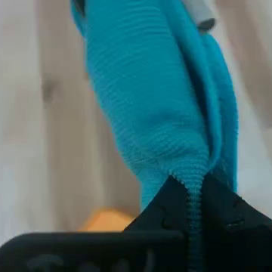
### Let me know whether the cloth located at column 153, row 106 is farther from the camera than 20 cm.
No

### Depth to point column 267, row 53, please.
~20.4 cm

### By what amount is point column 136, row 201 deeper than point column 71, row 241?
~15.7 cm

